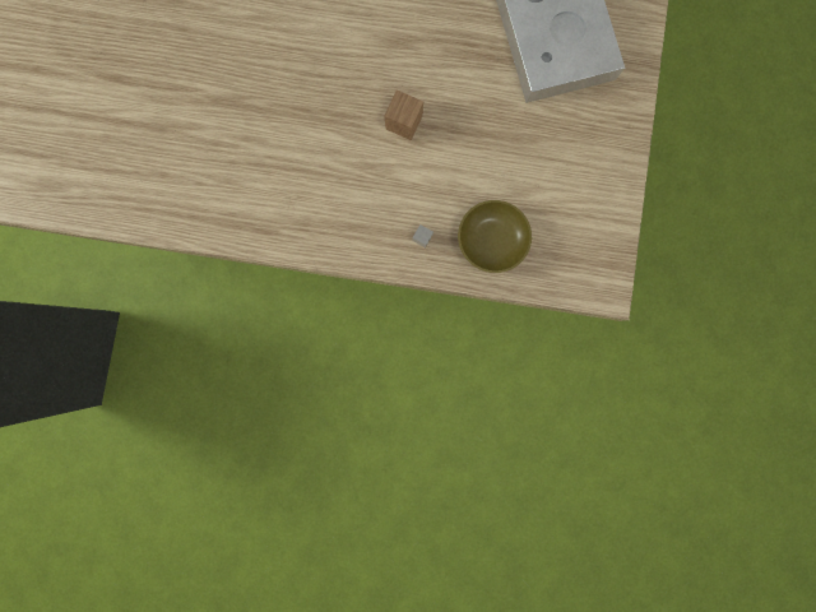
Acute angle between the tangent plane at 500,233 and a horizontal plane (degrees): 0
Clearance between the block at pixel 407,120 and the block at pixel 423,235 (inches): 4.6
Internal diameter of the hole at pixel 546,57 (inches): 0.6
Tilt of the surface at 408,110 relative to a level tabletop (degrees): 0
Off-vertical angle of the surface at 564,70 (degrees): 90
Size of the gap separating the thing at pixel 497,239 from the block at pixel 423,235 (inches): 1.2
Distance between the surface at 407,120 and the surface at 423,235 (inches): 5.6
